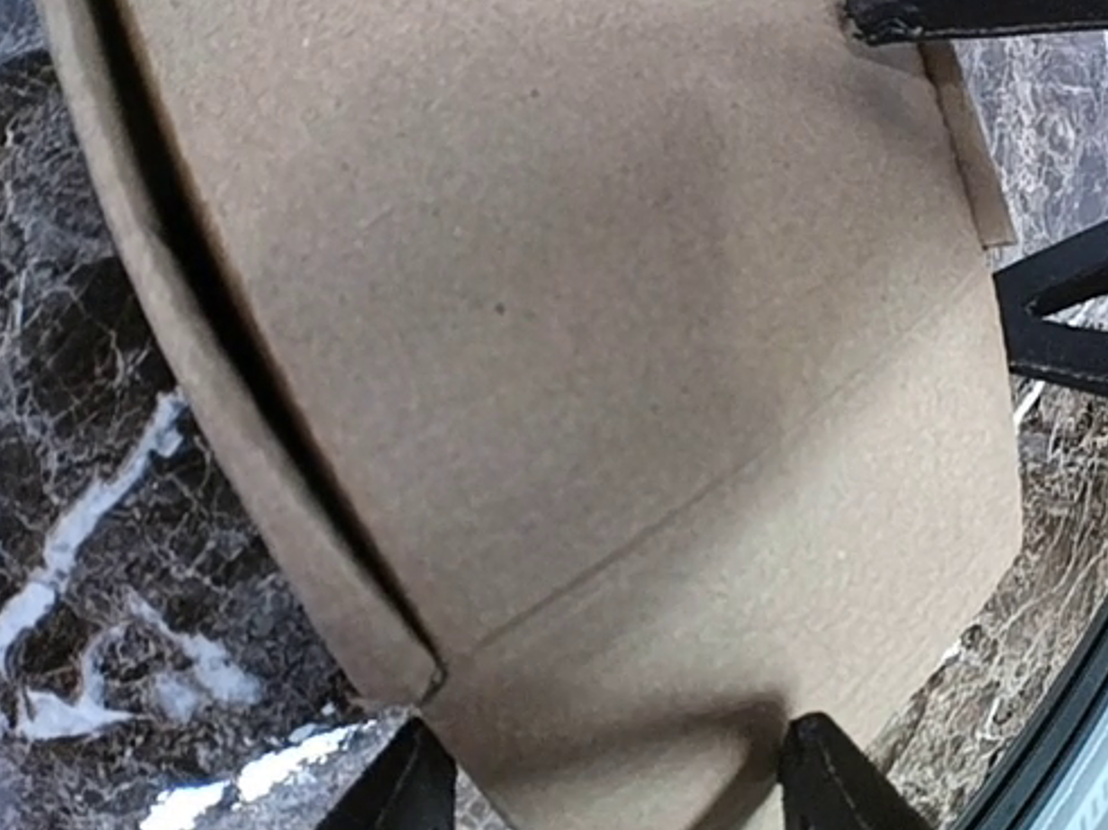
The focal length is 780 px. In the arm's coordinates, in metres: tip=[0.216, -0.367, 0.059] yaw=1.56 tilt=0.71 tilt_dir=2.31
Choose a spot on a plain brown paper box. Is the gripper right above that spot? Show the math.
Plain brown paper box: pixel (610, 429)
Going straight down, the gripper lands at: (626, 753)
Error right in the picture: about -0.011 m
Error up in the picture: about 0.045 m
Picture right, in the arm's axes = (cos(yaw), sin(yaw)) = (cos(1.56), sin(1.56)) = (0.011, 1.000)
Picture up, in the arm's axes = (-sin(yaw), cos(yaw)) = (-1.000, 0.011)
Move = error right * picture right + error up * picture up = -0.011 * (0.011, 1.000) + 0.045 * (-1.000, 0.011) = (-0.045, -0.011) m
Goal = tip + move = (0.216, -0.367) + (-0.045, -0.011) = (0.171, -0.378) m
Distance to move = sqrt((-0.045)^2 + (-0.011)^2) = 0.046 m
Lined up (within 0.02 m)? 0.046 >= 0.02, so no
